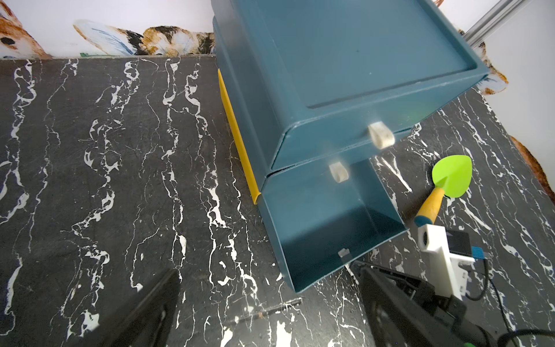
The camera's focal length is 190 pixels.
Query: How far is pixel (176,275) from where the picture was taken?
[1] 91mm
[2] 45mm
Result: 1
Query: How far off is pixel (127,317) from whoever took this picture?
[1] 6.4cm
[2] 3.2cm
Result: 1
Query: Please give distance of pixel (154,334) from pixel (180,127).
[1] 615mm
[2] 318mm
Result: 2
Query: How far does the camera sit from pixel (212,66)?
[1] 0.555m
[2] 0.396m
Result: 2
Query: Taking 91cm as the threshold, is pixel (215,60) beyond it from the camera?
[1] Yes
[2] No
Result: 2
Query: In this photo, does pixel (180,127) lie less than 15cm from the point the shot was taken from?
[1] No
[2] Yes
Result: 1
